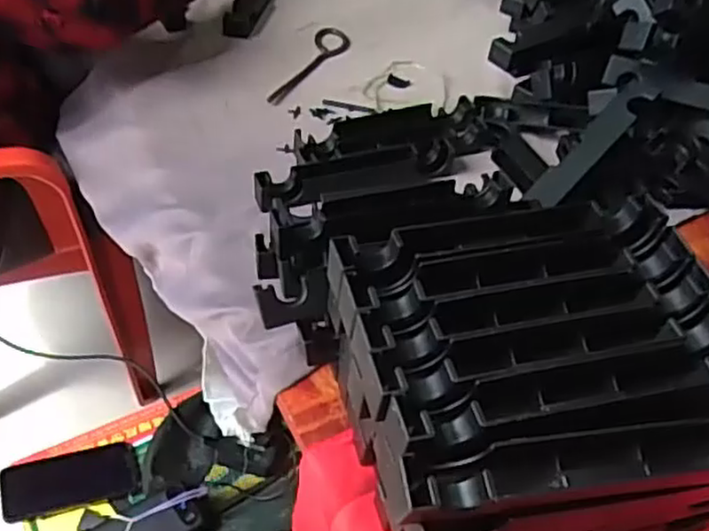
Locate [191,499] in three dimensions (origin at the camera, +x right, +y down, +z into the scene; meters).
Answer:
(-0.211, 0.300, 0.860)

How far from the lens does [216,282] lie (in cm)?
59.1

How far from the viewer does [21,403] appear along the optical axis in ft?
3.66

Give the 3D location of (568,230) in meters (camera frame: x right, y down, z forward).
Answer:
(0.121, -0.019, 0.412)

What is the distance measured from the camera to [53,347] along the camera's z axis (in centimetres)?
119.8

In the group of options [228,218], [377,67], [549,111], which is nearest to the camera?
[228,218]

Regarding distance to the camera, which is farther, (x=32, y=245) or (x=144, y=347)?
(x=144, y=347)

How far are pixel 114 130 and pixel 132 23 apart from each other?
0.348 ft

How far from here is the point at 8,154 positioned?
73.4cm

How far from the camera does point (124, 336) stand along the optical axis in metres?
0.99

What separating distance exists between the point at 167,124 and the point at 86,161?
0.10m

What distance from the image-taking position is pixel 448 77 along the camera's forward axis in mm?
836

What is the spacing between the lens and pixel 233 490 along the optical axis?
89.8 centimetres

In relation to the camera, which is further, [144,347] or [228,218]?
[144,347]

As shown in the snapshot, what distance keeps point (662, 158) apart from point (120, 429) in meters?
0.75

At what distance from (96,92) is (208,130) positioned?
0.17m

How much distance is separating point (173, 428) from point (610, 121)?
2.193 feet

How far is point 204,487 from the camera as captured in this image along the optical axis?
88.0 cm

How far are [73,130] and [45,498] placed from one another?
1.550 ft

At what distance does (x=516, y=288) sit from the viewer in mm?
370

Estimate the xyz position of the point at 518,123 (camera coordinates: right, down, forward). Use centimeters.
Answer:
(17.4, -15.1, 78.1)

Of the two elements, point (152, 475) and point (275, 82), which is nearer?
point (275, 82)

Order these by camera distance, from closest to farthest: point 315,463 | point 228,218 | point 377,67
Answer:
1. point 315,463
2. point 228,218
3. point 377,67
